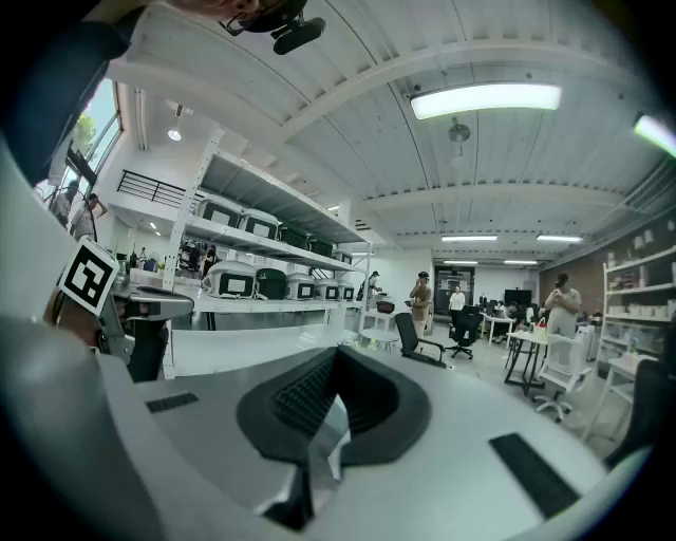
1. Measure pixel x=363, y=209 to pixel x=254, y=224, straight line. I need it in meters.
Approx. 2.336 m
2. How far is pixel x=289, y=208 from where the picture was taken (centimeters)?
Approx. 136.0 cm
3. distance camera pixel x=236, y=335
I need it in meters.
Approx. 1.227 m
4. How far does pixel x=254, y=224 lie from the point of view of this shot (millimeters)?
Approx. 1027 mm
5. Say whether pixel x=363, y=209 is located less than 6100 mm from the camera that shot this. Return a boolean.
True
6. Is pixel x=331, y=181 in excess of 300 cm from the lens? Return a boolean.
False
